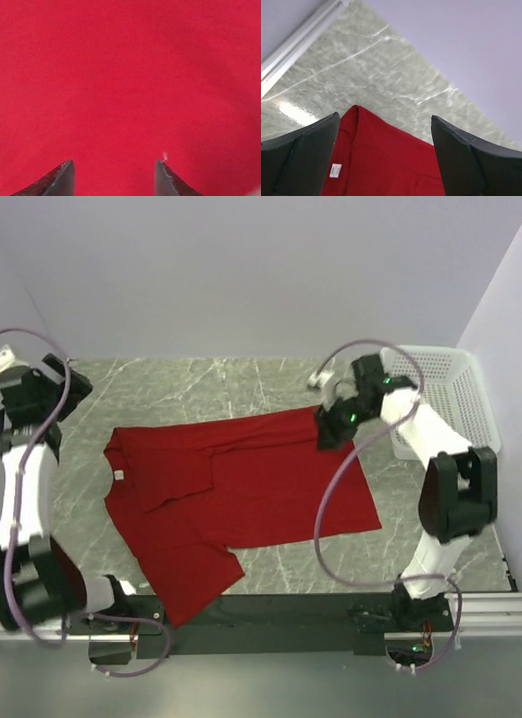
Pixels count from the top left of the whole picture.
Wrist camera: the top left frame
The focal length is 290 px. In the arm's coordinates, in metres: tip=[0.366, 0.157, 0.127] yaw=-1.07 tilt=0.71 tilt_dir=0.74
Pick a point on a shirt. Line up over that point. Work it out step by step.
Shirt: pixel (117, 55)
Spot straight below the gripper: (143, 130)
Error right in the picture ≈ -0.023 m
Error up in the picture ≈ 0.065 m
Picture right, in the arm's axes = (cos(yaw), sin(yaw)) = (cos(-1.07), sin(-1.07)) = (0.480, -0.877)
Picture up, in the arm's axes = (-sin(yaw), cos(yaw)) = (0.877, 0.480)
Move = error right * picture right + error up * picture up = -0.023 * (0.480, -0.877) + 0.065 * (0.877, 0.480) = (0.046, 0.051) m
Target = tip + move = (0.366, 0.157) + (0.046, 0.051) = (0.412, 0.208) m
Distance to move = sqrt(0.046^2 + 0.051^2) = 0.069 m
Already lined up (within 0.02 m)? 0.069 >= 0.02, so no
